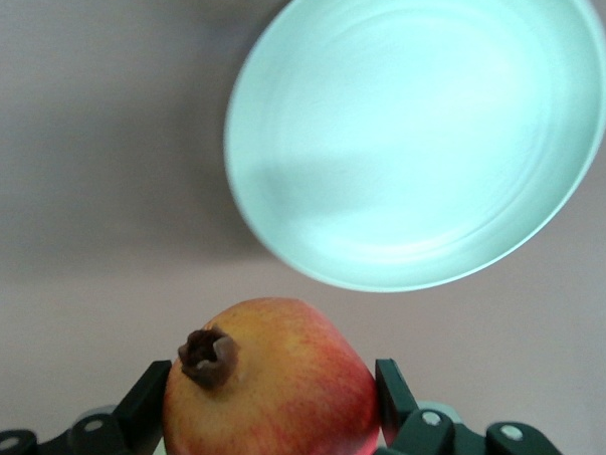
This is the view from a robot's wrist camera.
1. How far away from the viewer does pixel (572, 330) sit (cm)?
37.0 cm
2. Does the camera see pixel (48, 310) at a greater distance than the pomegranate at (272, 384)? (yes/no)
yes
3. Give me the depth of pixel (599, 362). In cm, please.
39.7 cm
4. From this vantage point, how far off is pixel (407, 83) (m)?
0.236 m
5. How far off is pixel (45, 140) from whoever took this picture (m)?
0.261 m
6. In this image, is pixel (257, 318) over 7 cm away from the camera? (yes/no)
yes
